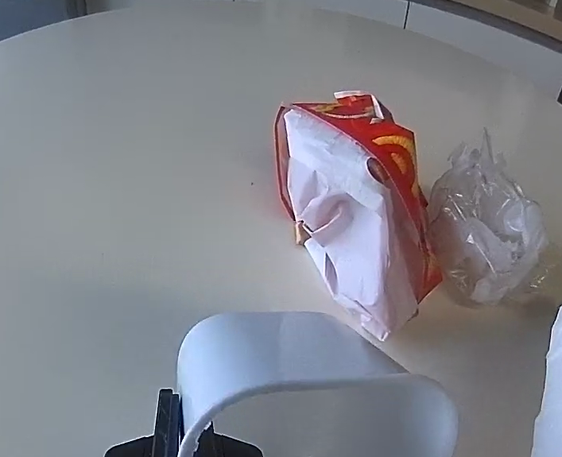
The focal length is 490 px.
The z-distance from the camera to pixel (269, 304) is 21.8 cm.
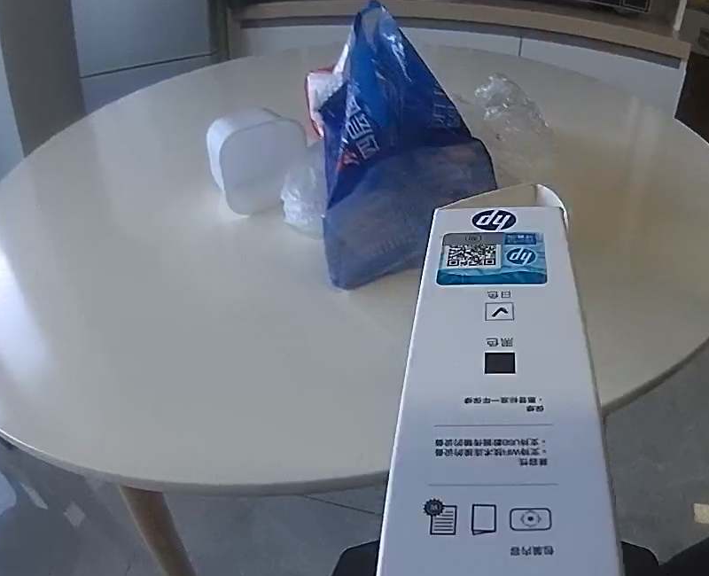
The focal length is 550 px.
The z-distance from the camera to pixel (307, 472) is 19.9 cm.
